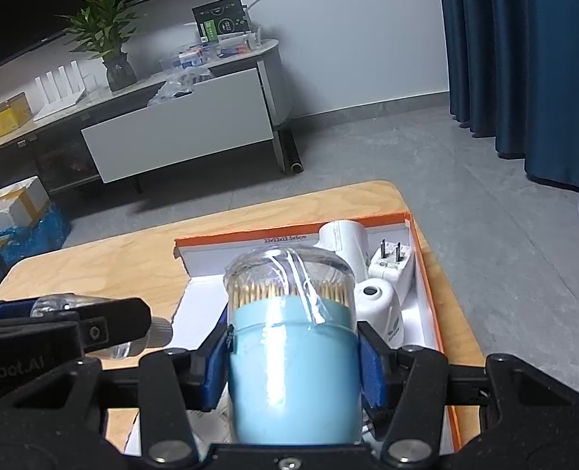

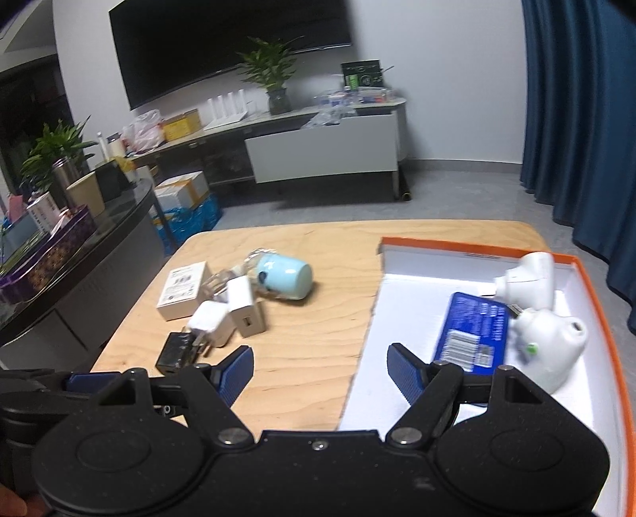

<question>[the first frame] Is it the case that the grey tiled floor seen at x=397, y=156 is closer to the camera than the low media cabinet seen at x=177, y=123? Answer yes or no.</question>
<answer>No.</answer>
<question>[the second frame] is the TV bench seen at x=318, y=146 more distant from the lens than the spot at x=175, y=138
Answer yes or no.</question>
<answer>No.</answer>
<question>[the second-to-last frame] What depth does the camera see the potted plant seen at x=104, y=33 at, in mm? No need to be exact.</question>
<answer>Around 1228mm.</answer>
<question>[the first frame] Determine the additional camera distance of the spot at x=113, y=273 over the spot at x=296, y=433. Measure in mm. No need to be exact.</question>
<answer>Around 377mm.</answer>
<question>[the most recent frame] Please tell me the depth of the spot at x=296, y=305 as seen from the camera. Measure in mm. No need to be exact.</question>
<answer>Around 325mm.</answer>
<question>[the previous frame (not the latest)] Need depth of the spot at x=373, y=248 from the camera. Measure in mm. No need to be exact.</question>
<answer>Around 368mm.</answer>
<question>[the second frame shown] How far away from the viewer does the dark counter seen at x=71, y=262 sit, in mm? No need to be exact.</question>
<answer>Around 410mm.</answer>
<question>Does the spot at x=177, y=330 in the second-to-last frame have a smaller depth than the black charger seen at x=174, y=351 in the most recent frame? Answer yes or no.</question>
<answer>No.</answer>
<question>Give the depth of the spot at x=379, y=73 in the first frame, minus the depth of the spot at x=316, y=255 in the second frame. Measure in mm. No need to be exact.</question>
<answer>1217mm.</answer>
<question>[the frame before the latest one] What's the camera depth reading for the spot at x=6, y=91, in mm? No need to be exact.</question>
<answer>Around 1461mm.</answer>
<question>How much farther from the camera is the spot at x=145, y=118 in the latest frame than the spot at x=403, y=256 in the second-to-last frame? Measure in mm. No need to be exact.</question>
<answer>939mm.</answer>
